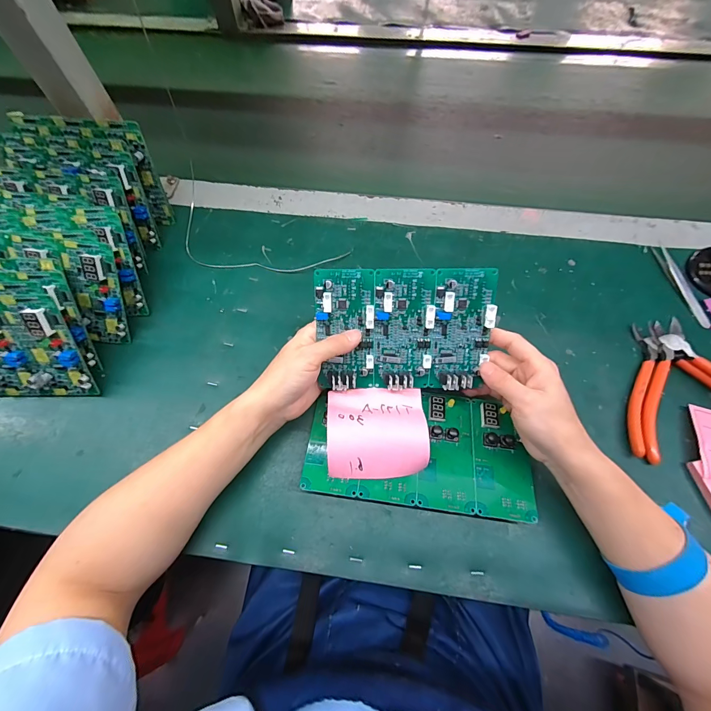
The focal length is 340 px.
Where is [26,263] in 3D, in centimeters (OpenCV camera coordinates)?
(-31.0, -8.7, 31.6)

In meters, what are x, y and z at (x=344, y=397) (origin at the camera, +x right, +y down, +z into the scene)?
(-0.010, 0.039, 0.310)

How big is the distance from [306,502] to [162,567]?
117mm

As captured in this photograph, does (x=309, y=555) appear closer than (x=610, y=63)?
Yes

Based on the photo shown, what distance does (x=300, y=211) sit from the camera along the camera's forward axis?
0.445 metres

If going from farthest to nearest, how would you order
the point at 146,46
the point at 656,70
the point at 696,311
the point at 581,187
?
the point at 146,46 > the point at 656,70 > the point at 581,187 > the point at 696,311

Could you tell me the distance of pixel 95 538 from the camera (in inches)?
9.36

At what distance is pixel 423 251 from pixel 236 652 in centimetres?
51.7

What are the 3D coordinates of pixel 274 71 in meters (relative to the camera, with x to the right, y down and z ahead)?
(-0.152, -0.534, 0.631)

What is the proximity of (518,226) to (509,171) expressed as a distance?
119 mm

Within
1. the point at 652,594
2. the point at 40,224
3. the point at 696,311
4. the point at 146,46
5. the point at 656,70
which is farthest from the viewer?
the point at 146,46

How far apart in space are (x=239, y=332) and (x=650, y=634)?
432 mm

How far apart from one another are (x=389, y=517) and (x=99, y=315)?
0.357 metres

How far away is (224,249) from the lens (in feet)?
1.381

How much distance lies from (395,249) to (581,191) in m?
0.280

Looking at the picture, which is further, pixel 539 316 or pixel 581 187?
pixel 581 187

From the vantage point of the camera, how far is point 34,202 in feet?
1.156

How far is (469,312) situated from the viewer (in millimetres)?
283

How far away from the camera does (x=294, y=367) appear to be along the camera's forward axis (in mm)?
264

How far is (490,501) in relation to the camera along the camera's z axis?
0.283m

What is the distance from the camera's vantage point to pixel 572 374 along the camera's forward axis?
35.2 centimetres

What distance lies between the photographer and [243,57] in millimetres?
640

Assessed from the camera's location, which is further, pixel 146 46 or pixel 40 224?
pixel 146 46
